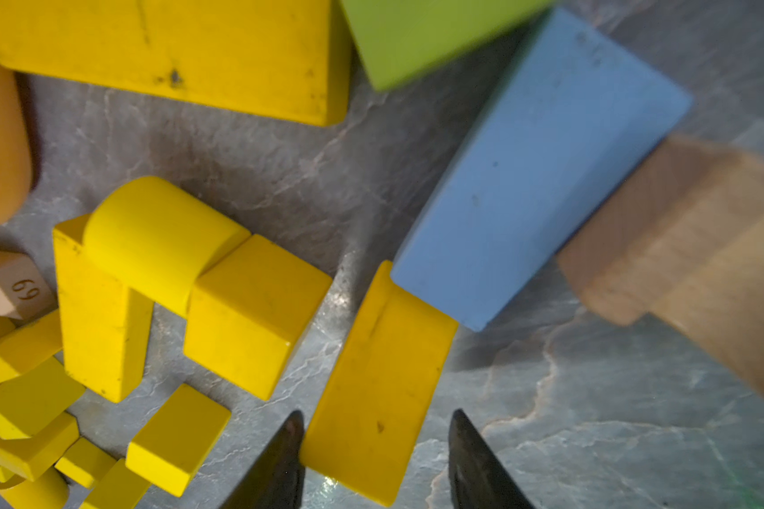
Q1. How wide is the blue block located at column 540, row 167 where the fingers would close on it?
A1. I'd put it at 29 mm.

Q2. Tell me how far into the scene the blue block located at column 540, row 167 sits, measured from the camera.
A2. The depth is 60 mm.

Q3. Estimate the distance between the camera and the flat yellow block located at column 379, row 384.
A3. The flat yellow block located at column 379, row 384 sits about 78 mm away.

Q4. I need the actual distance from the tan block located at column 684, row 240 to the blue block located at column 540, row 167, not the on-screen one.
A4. 25 mm

